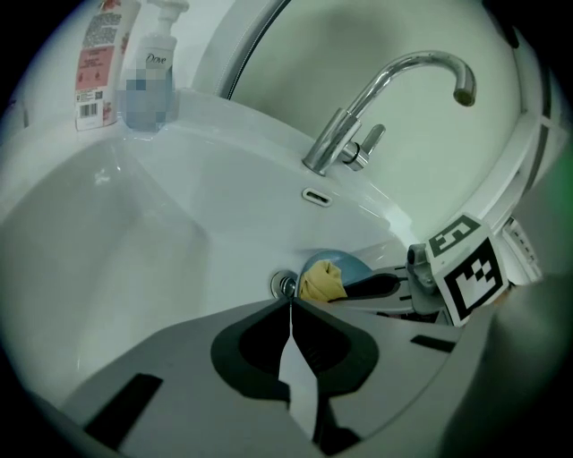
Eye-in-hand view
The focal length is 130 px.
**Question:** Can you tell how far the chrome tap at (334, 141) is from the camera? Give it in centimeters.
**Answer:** 18.1

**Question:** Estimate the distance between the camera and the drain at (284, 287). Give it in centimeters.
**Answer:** 20.9

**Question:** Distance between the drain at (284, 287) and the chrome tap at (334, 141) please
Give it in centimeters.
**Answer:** 24.4

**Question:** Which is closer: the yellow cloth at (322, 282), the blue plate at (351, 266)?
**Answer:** yellow cloth

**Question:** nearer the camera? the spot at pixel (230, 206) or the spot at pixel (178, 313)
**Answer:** spot at pixel (178, 313)

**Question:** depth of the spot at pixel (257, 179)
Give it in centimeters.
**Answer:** 16.9

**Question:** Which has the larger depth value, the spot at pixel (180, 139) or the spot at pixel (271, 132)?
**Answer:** spot at pixel (271, 132)

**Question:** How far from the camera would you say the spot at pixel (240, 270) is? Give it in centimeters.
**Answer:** 19.0

